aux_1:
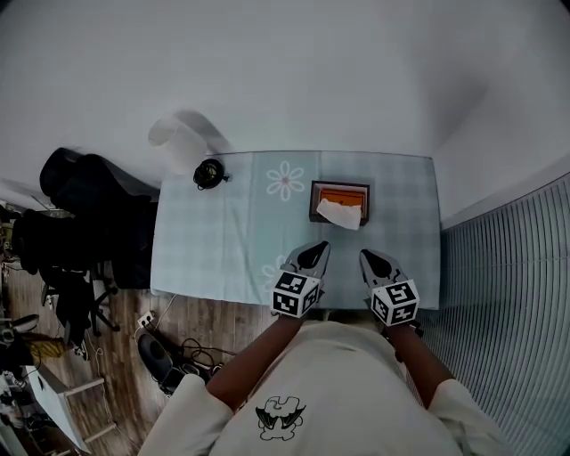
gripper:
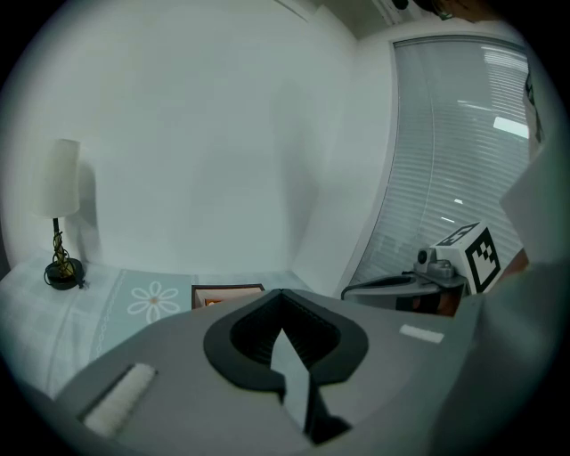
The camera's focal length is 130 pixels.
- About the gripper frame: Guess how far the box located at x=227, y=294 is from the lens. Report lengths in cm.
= 33.0
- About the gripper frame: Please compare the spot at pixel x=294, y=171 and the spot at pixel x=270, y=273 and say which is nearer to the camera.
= spot at pixel x=294, y=171
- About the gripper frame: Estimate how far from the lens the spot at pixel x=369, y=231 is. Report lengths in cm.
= 45.8
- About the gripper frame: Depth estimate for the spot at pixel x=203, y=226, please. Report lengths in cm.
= 41.0
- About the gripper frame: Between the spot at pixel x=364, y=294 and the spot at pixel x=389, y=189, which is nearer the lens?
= spot at pixel x=364, y=294
